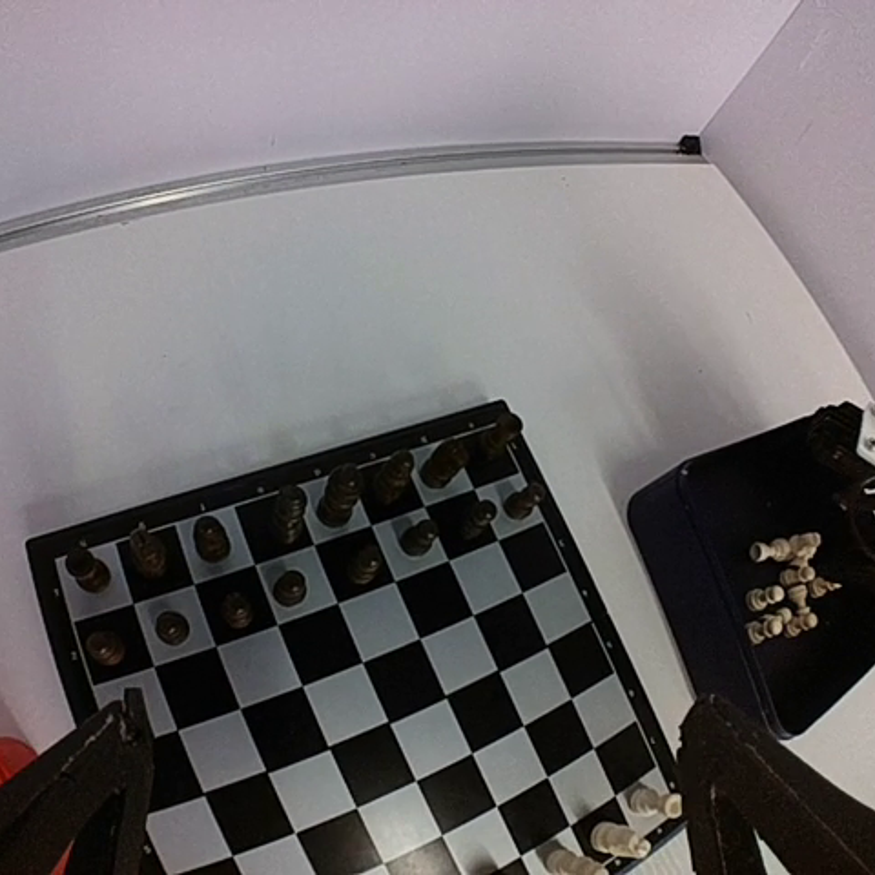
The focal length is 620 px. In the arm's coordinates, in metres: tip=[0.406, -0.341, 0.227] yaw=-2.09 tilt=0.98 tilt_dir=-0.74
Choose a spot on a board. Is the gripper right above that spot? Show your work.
Board: at (398, 693)
Where the gripper would land: (283, 737)
Gap right in the image ≈ 0.055 m
Gap up in the image ≈ 0.025 m
Image right, in the arm's axes = (cos(yaw), sin(yaw)) = (cos(-2.09), sin(-2.09)) = (-0.496, -0.868)
Image up, in the arm's axes = (-sin(yaw), cos(yaw)) = (0.868, -0.496)
Move = gap right * image right + gap up * image up = 0.055 * (-0.496, -0.868) + 0.025 * (0.868, -0.496) = (-0.006, -0.060) m
New position = tip + move = (0.406, -0.341) + (-0.006, -0.060) = (0.400, -0.401) m
Distance to move = sqrt((-0.006)^2 + (-0.060)^2) = 0.060 m
Lined up (within 0.02 m)? 0.060 >= 0.02, so no
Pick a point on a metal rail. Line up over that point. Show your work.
Metal rail: at (272, 175)
Where the gripper would land: (283, 737)
Gap right in the image ≈ -0.047 m
Gap up in the image ≈ 0.383 m
Image right, in the arm's axes = (cos(yaw), sin(yaw)) = (cos(-2.09), sin(-2.09)) = (-0.496, -0.868)
Image up, in the arm's axes = (-sin(yaw), cos(yaw)) = (0.868, -0.496)
Move = gap right * image right + gap up * image up = -0.047 * (-0.496, -0.868) + 0.383 * (0.868, -0.496) = (0.356, -0.149) m
New position = tip + move = (0.406, -0.341) + (0.356, -0.149) = (0.762, -0.490) m
Distance to move = sqrt(0.356^2 + (-0.149)^2) = 0.386 m
Lined up before moving (within 0.02 m)? 0.386 >= 0.02, so no
